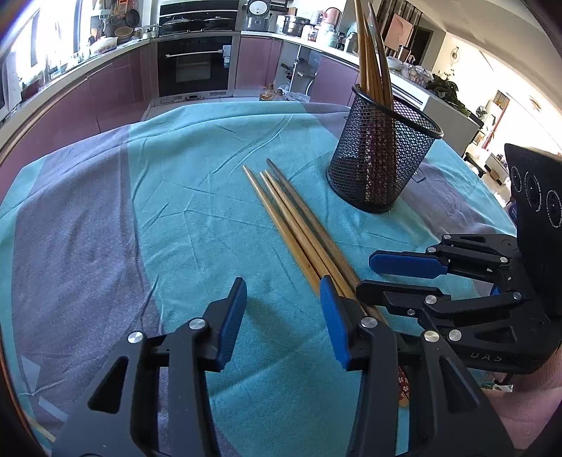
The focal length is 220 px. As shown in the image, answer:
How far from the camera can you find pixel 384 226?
18.2 cm

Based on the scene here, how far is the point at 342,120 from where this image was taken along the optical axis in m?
0.302

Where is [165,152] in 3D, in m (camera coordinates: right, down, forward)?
(-0.117, -0.074, 0.183)

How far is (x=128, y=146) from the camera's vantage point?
0.563 ft

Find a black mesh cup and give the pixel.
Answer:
(381, 158)

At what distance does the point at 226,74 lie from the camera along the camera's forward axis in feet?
5.810

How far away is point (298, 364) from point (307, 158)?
0.623 ft

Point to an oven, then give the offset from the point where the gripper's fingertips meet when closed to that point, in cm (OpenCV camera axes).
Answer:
(195, 67), offset (-87.1, -162.6, 145.5)

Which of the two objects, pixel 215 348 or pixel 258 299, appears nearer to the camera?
pixel 215 348

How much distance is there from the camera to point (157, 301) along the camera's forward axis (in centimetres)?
10.8

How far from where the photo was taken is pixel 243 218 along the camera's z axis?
0.519 ft

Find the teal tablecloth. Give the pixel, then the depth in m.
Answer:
[197,197], 0.162 m

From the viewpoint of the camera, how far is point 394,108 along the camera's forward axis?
171mm

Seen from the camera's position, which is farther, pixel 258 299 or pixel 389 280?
pixel 389 280

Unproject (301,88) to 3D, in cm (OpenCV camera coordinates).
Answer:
(14.9, -109.8, 146.1)

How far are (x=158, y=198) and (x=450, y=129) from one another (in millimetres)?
1045

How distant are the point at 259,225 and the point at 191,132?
0.140 metres

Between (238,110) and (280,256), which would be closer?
(280,256)

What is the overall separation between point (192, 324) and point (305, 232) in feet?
0.345

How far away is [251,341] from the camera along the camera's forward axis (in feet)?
0.352
